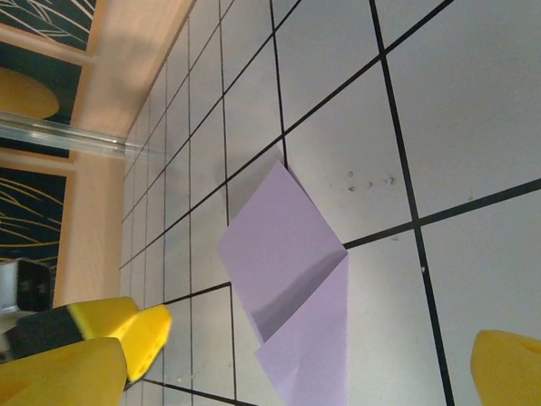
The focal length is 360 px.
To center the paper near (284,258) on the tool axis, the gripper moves 0.2 inches left and 2.7 inches down.
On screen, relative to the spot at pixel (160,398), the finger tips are higher.
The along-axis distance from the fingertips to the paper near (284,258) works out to 6.0 inches.
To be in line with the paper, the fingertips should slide 0.2 inches left.
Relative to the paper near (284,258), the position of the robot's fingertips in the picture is lower.
